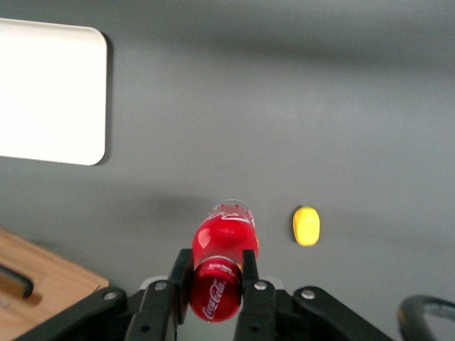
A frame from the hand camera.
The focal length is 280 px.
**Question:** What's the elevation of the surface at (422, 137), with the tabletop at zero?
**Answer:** 0.0 inches

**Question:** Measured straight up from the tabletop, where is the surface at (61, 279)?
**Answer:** 2.2 inches

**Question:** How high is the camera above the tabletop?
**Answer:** 21.8 inches

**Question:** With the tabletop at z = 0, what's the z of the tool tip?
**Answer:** 16.1 inches

